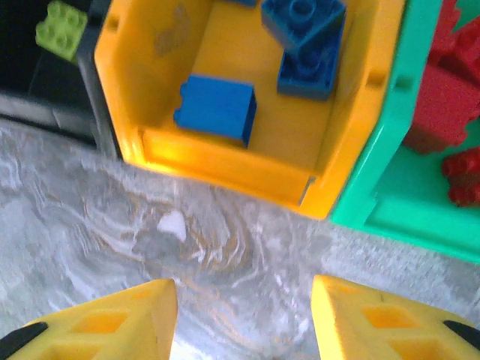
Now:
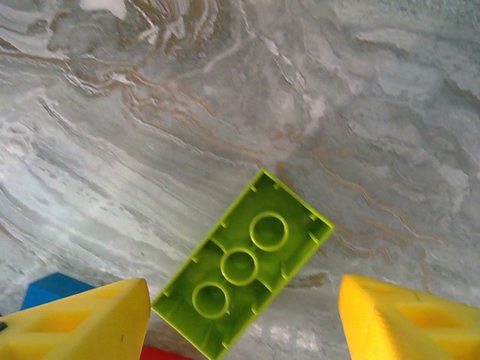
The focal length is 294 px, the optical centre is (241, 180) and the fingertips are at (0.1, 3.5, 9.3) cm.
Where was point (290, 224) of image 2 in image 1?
out of view
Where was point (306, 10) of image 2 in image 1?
[302, 259]
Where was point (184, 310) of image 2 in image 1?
out of view
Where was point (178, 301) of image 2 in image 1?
out of view
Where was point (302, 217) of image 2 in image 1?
out of view
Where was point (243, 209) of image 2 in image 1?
out of view
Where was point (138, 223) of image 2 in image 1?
out of view
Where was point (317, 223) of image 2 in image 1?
out of view
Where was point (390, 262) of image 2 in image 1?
out of view
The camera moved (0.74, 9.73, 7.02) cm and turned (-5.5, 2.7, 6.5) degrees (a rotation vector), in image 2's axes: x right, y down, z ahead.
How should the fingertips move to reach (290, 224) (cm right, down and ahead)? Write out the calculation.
Match in image 1: out of view, so can't triangulate
Depth by eye ≈ 10.4 cm
Right of the camera = (x - centre x) * depth / focal length = (290 - 241) * 10.4 / 294 = 1.7 cm
Down from the camera = (y - centre y) * depth / focal length = (224 - 180) * 10.4 / 294 = 1.6 cm
Offset = (right, down, depth) - fingertips = (1.7, 1.6, 10.4) - (0.1, 3.5, 9.3) = (1.6, -1.9, 1.1) cm
Would closing now pinch that exact spot? no
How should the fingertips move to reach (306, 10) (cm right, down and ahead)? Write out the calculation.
Match in image 1: (302, 259)
Lens distortion: small
With the camera's turn undone = (302, 259) rotated by (5.5, -2.7, -6.5) degrees = (293, 223)
Disparity in y = 223 - 10 = 213 px
Pixels from centre = 223 - 180 = 43 px
Depth = (focal length * move down - pixels from centre * move ahead) / disparity = (294 * 9.73 - 43 * 7.02) / 213 = (2860.62 - 301.86) / 213 = 2558.76 / 213 = 12.0 cm
Right of the camera = (x - centre x) * depth / focal length = (306 - 241) * 12.0 / 294 = 2.7 cm
Down from the camera = (y - centre y) * depth / focal length = (10 - 180) * 12.0 / 294 = -6.9 cm
Offset = (right, down, depth) - fingertips = (2.7, -6.9, 12.0) - (0.1, 3.5, 9.3) = (2.6, -10.4, 2.7) cm
Would closing now pinch that exact spot? no
